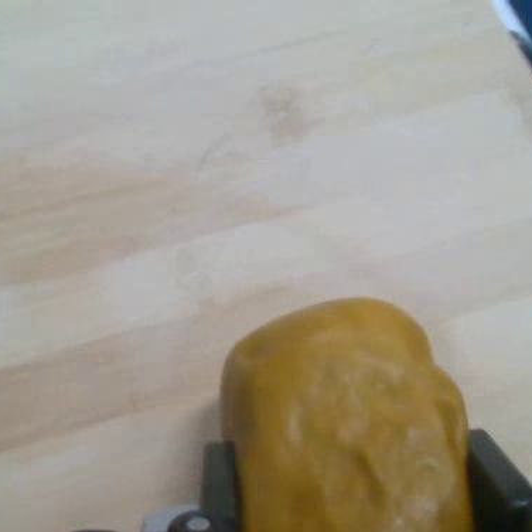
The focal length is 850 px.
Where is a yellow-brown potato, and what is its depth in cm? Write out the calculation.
Position in the image: (345, 420)
Edge pixels: (239, 478), (466, 445)
Size in the image = sqrt((466 - 239)^2 + (478 - 445)^2) = 229 px
Real size ≈ 4.3 cm
Distance from the camera = focal length * real size / size in the image = 850 * 4.3 / 229 = 16.0 cm
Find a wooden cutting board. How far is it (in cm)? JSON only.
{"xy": [109, 184], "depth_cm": 25.5}
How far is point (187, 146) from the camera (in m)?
0.26
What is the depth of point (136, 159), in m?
0.26
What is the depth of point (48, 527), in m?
0.21
